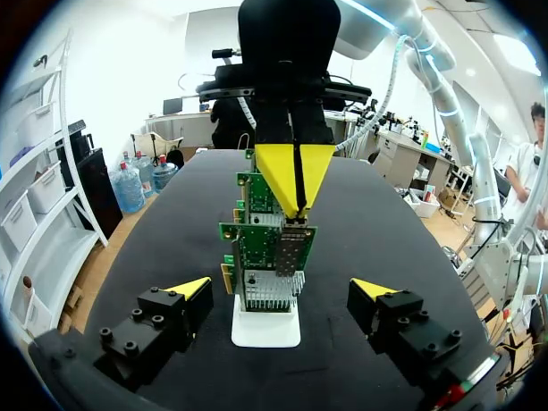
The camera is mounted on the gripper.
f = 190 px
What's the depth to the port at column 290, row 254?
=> approximately 120 mm
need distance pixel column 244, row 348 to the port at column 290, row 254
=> approximately 144 mm
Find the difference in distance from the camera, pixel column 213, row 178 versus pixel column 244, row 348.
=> approximately 328 mm
